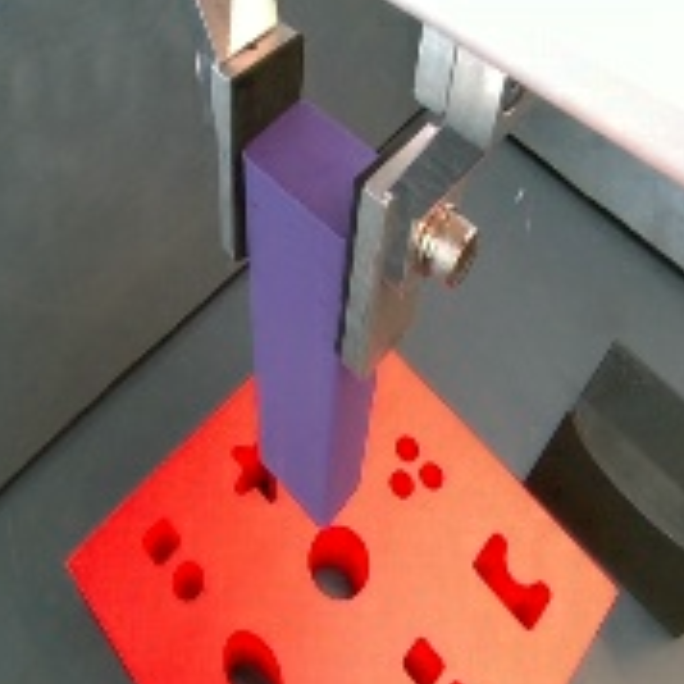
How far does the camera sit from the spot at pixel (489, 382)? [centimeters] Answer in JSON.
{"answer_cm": 48.6}

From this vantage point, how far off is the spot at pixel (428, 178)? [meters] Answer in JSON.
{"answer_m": 0.120}

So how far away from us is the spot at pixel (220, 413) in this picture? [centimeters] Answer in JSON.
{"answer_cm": 38.3}

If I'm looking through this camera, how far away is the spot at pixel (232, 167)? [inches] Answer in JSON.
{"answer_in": 5.7}

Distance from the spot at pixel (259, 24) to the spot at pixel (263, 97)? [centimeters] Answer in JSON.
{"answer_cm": 1.2}

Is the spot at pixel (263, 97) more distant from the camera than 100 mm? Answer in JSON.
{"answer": true}

